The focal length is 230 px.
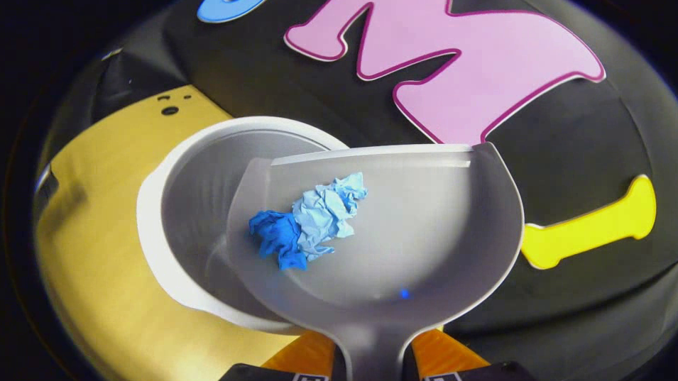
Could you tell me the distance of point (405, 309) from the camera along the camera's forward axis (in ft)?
0.391

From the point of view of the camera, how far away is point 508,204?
0.390ft

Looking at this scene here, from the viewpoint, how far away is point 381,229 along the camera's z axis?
0.160m

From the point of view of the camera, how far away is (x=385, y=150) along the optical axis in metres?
0.177

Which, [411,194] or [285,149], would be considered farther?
[285,149]

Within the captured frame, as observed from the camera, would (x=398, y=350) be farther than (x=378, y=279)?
No

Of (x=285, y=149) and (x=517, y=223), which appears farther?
(x=285, y=149)

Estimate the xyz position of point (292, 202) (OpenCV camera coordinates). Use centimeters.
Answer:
(-3.8, 1.0, 18.2)

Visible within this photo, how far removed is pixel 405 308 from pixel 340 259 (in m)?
0.061

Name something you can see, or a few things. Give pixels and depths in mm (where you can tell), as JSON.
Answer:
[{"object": "bin", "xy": [158, 243]}, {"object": "dustpan", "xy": [404, 243], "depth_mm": 151}]

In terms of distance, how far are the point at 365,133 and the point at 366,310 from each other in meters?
0.261

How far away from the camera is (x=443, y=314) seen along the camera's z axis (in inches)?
3.82

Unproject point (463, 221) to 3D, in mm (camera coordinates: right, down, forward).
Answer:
(90, 23, 145)

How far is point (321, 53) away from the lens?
0.242 metres

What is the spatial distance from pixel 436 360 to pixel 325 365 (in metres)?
0.051

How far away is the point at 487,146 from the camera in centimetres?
15.1

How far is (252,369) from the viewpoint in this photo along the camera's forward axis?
59 mm

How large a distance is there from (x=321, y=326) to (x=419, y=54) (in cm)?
28.1
